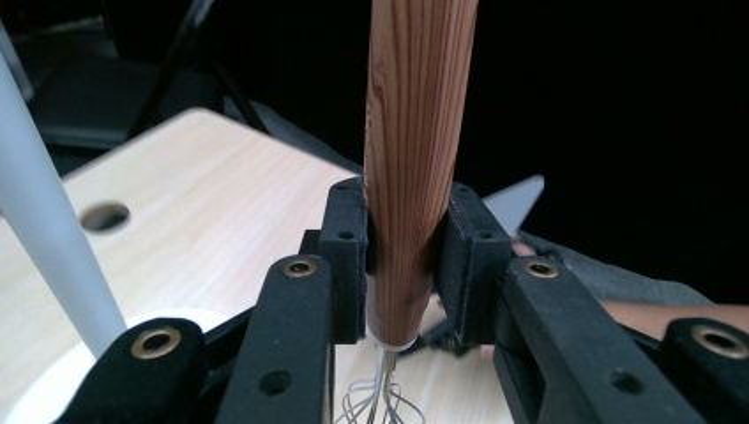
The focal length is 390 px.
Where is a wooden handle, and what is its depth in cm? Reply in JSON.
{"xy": [423, 29], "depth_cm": 7.0}
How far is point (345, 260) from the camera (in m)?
0.08
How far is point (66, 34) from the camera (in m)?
1.87
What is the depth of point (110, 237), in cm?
42.2
